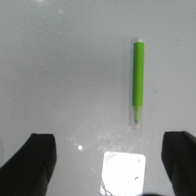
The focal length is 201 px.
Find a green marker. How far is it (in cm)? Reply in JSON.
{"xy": [137, 74], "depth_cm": 28.8}
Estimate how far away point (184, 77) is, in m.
0.307
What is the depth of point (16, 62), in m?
0.291
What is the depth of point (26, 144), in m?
0.097
